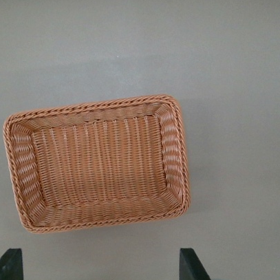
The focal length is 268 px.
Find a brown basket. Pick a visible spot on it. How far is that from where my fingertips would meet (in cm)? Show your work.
Where the fingertips would meet: pixel (101, 254), depth ~ 16.4 cm
Brown basket: pixel (179, 157), depth ~ 50.4 cm
Ahead = object depth - fingertip depth = 50.4 - 16.4 = 34.0 cm
Right of the fingertips ~ 12.7 cm
Down from the fingertips ~ -5.4 cm
Distance = sqrt(ahead**2 + right**2 + down**2) = sqrt(34.0**2 + 12.7**2 + (-5.4)**2) = 36.7 cm
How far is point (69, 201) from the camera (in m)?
0.58
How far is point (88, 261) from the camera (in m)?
0.61
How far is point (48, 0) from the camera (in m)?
0.53
